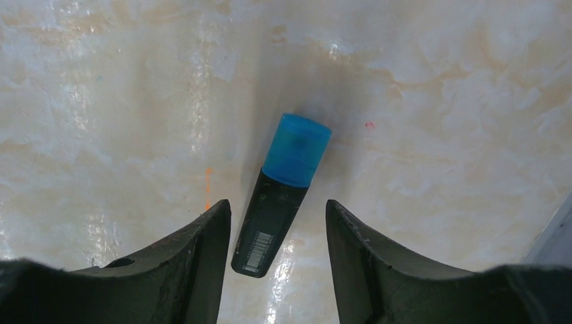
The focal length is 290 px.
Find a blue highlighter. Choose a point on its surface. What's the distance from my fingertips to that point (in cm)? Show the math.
Where the fingertips would meet: at (278, 204), depth ≈ 14.9 cm
Blue highlighter: at (301, 140), depth ≈ 14.3 cm
Forward = object depth − fingertip depth = 14.3 − 14.9 = -0.6 cm
Right of the fingertips ≈ 1.1 cm
Down from the fingertips ≈ -3.2 cm
Straight-line distance = √(forward² + right² + down²) = √((-0.6)² + 1.1² + (-3.2)²) = 3.4 cm
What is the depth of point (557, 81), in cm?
14.5
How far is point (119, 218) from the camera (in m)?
0.180
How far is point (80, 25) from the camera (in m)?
0.134
